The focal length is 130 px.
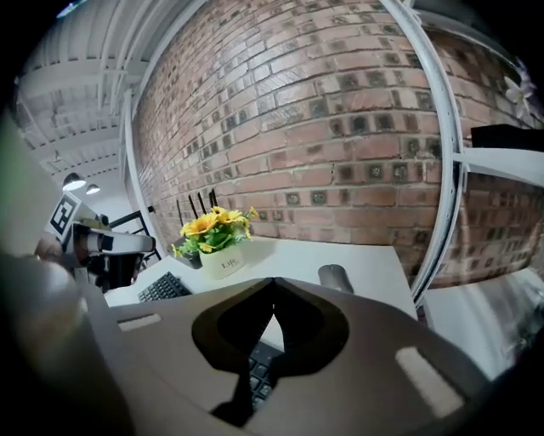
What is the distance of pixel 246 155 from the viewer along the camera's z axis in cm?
41.2

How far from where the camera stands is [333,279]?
23.7cm

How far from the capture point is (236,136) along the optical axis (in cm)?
40.4

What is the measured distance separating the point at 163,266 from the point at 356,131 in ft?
2.50

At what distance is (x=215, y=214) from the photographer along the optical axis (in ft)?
1.00

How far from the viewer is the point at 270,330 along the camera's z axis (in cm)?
17.4

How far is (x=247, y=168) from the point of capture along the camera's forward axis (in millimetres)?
430

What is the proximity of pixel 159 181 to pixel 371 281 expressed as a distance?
58.44 inches

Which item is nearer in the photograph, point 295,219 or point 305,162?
point 305,162

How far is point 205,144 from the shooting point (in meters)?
0.49

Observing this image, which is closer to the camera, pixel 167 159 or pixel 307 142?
pixel 307 142

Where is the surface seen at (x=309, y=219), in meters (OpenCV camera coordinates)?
(0.113, 0.012, 0.389)

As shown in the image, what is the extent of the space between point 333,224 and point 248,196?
0.31 meters

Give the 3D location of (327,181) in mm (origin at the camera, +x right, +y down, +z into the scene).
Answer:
(146, -90, 324)

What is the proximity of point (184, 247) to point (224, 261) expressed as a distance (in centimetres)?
11.3

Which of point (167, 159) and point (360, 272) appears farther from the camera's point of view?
point (167, 159)

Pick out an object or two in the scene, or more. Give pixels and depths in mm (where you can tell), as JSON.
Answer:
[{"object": "grey mouse", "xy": [336, 278], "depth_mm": 239}, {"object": "black keyboard", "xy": [161, 289]}]

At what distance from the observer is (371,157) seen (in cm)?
25.1
